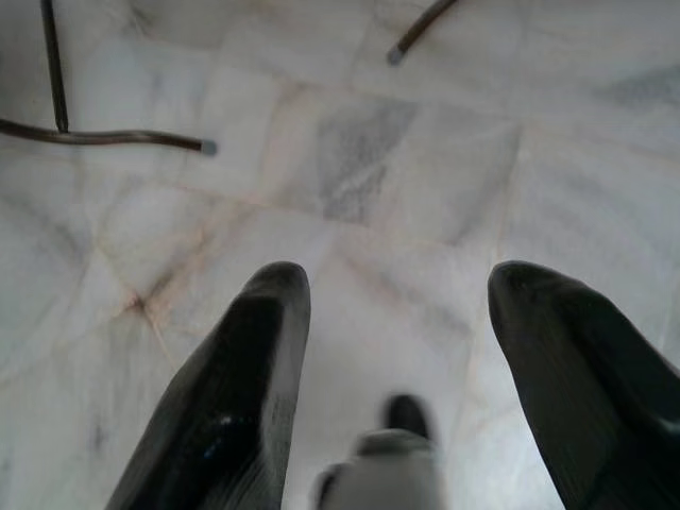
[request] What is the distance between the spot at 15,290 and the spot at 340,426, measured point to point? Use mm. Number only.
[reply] 657
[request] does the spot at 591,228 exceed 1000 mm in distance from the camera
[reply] No
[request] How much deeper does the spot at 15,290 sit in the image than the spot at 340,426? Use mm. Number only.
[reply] 159
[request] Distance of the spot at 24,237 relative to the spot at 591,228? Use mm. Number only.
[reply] 1025
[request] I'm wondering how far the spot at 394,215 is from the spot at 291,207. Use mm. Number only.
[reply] 180
